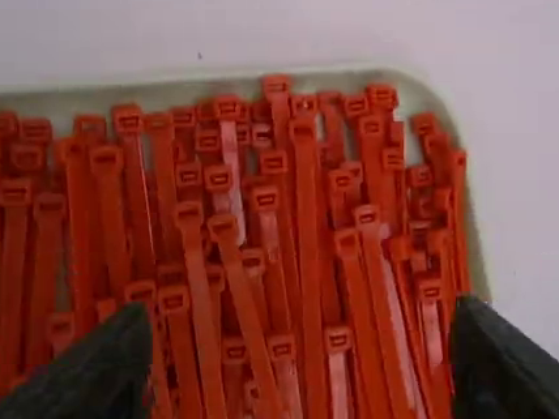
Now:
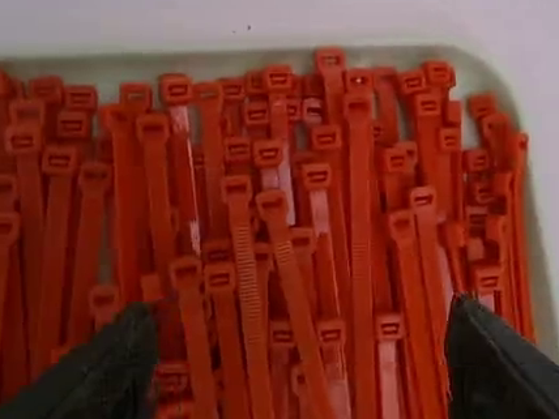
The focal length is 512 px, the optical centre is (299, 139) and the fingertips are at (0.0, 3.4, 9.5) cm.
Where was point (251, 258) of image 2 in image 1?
[204, 280]
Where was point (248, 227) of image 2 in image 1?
[201, 250]
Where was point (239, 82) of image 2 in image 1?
[190, 111]
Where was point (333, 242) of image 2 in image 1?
[283, 261]
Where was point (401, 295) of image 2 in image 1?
[349, 309]
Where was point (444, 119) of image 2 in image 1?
[387, 139]
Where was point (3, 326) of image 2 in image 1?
out of view
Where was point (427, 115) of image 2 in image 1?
[371, 136]
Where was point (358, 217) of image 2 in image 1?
[306, 236]
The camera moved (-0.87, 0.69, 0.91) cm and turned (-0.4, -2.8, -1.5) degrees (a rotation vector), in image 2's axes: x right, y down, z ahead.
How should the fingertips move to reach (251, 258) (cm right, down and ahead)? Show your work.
In image 1: (204, 280)
Lens distortion: small
Corrected for the turn = (204, 280) rotated by (0.4, 2.8, 1.5) degrees = (226, 273)
Shift in x = 226 - 251 = -25 px
Pixels from centre = 226 - 299 = -73 px
Depth = (focal length · move right - pixels from centre · move ahead) / shift = (512 · (-0.87) - (-73) · 0.91) / (-25) = (-445.44 - (-66.43)) / (-25) = -379.01 / (-25) = 15.2 cm
Right of the camera = (x - centre x) · depth / focal length = (251 - 299) · 15.2 / 512 = -1.4 cm
Down from the camera = (y - centre y) · depth / focal length = (258 - 139) · 15.2 / 512 = 3.5 cm
From the fingertips = (right, down, depth) - fingertips = (-1.4, 3.5, 15.2) - (0.0, 3.4, 9.5) = (-1.4, 0.1, 5.7) cm
Between the fingers? no
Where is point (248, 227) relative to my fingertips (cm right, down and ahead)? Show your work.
In image 1: (201, 250)
Lens distortion: small
Corrected for the turn = (201, 250) rotated by (0.4, 2.8, 1.5) degrees = (224, 243)
Shift in x = 224 - 248 = -24 px
Pixels from centre = 224 - 299 = -75 px
Depth = (focal length · move right - pixels from centre · move ahead) / shift = (512 · (-0.87) - (-75) · 0.91) / (-24) = (-445.44 - (-68.25)) / (-24) = -377.19 / (-24) = 15.7 cm
Right of the camera = (x - centre x) · depth / focal length = (248 - 299) · 15.7 / 512 = -1.6 cm
Down from the camera = (y - centre y) · depth / focal length = (227 - 139) · 15.7 / 512 = 2.7 cm
From the fingertips = (right, down, depth) - fingertips = (-1.6, 2.7, 15.7) - (0.0, 3.4, 9.5) = (-1.6, -0.7, 6.2) cm
Between the fingers? no
